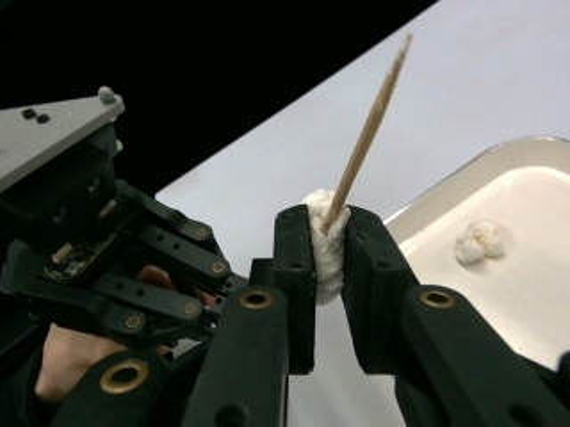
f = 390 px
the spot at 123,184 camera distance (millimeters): 184
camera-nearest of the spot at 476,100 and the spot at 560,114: spot at 560,114
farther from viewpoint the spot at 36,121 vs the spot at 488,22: spot at 488,22
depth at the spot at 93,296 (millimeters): 157
